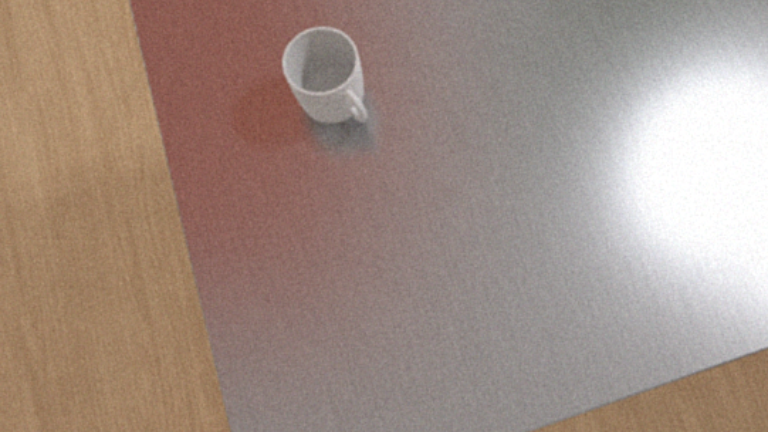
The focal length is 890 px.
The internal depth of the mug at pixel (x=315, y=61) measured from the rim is 94 millimetres.
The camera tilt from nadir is 19°.
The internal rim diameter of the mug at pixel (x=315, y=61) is 89 millimetres.
